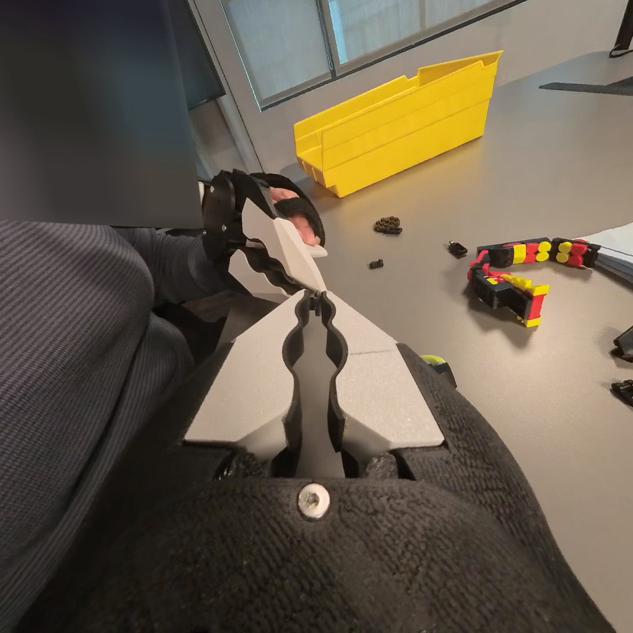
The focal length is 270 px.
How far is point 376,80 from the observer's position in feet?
7.500

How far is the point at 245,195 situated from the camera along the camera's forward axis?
0.204 m

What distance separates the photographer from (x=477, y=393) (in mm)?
158

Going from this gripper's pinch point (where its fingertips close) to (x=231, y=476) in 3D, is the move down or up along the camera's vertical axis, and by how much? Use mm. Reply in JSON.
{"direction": "down", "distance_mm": 49}

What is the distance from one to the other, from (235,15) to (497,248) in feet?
9.979

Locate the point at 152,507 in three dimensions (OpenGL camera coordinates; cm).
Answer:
(-3.3, -3.8, -5.3)

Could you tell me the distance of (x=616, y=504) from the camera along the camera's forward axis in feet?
0.359

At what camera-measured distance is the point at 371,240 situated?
1.057 feet

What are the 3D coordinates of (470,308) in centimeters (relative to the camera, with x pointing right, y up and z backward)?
(11.8, 0.6, -20.3)

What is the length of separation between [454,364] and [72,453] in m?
0.248

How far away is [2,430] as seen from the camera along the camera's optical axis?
13.1cm

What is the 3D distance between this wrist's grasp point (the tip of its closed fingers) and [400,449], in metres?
0.103

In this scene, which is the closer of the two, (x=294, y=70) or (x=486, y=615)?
(x=486, y=615)

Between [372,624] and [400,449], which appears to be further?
[400,449]

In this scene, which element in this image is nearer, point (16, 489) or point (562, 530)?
point (562, 530)

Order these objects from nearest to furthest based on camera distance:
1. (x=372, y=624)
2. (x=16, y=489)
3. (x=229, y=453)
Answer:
1. (x=372, y=624)
2. (x=229, y=453)
3. (x=16, y=489)

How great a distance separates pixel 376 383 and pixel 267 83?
3084 millimetres

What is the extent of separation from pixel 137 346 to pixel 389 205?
0.347 metres

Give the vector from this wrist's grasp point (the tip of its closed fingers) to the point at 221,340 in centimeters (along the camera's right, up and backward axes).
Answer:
(-9.8, -3.8, -12.2)

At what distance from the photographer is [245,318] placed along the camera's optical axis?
28.7 centimetres

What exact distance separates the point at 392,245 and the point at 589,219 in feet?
0.548

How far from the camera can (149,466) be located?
6.0cm

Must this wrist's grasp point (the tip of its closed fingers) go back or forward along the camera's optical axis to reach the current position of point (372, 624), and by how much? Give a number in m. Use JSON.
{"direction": "back", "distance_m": 0.116}

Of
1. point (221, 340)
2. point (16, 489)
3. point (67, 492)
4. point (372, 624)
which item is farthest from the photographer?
point (221, 340)

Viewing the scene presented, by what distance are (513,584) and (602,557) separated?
11.2 cm

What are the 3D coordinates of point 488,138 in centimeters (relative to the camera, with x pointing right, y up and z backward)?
(28.0, 29.1, -43.4)

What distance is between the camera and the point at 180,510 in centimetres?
4.9
